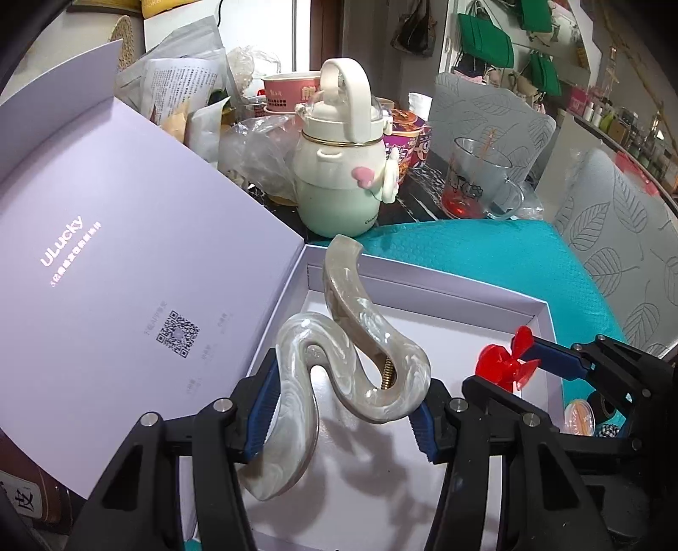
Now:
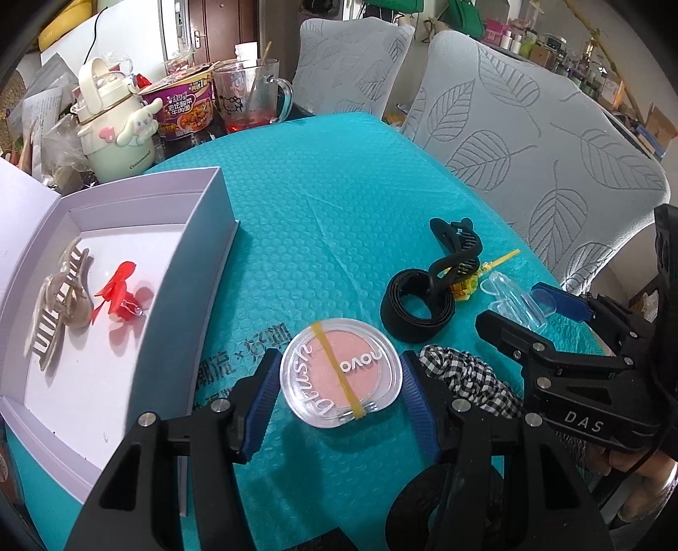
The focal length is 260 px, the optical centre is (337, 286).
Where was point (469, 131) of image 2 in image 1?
[598, 246]
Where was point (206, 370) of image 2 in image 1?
hidden
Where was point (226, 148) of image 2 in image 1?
[471, 240]
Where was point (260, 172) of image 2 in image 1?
[510, 280]
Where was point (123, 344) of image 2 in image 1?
hidden
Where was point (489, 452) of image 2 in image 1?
on the gripper
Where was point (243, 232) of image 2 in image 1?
hidden
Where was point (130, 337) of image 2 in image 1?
hidden
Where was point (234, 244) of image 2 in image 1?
hidden
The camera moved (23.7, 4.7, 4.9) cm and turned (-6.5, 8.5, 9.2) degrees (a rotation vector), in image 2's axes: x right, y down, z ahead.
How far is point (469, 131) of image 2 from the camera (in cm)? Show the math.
In image 1: (598, 246)
Lens distortion: too large to triangulate
Depth ≈ 31.4 cm
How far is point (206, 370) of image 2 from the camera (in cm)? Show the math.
In image 1: hidden, so can't triangulate
Depth ≈ 13.9 cm
